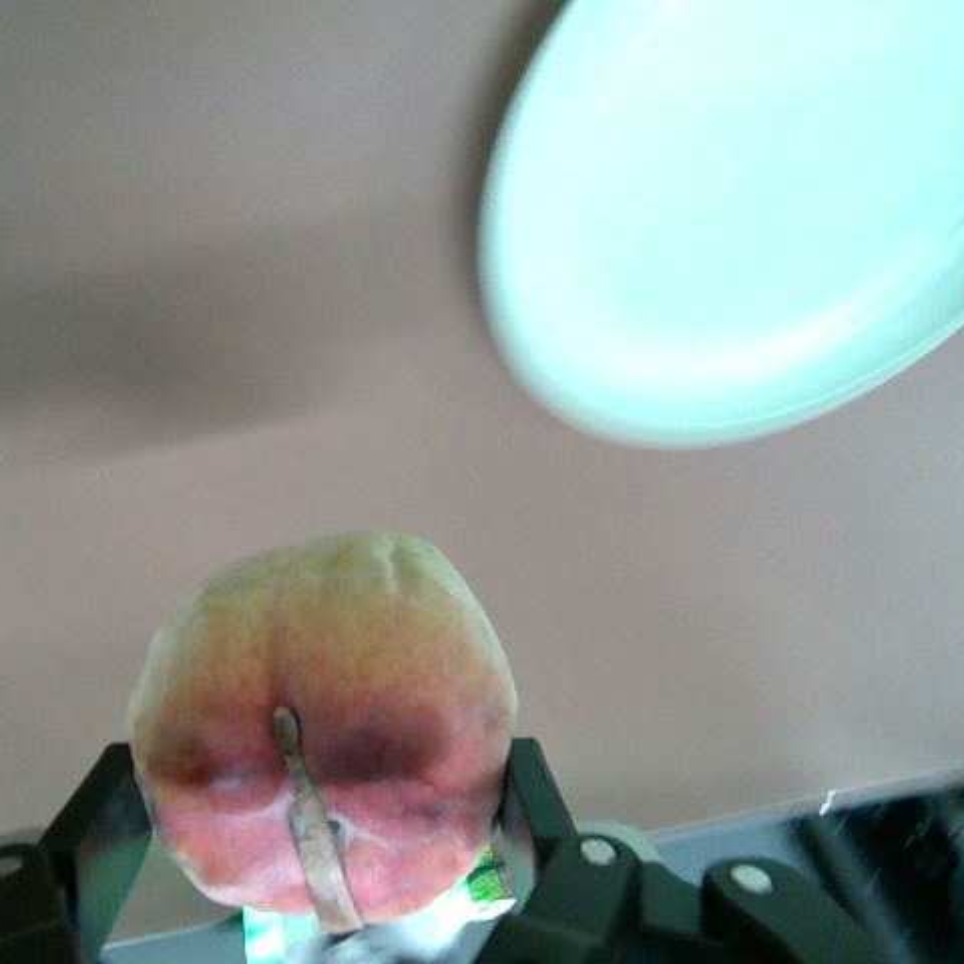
Seen from the wrist camera, is moving the mint green plate at 746,205 toward the peach a move to the right or to the left?
A: left
B: right
-> A
If the robot picked up the peach and set it down at the mint green plate at 746,205, would the object move farther from the camera or closer to the camera?
A: closer
B: farther
-> B
Hey, in this wrist-cam shot, is the peach down or up from the mint green plate at 746,205?
A: down
B: up
-> A
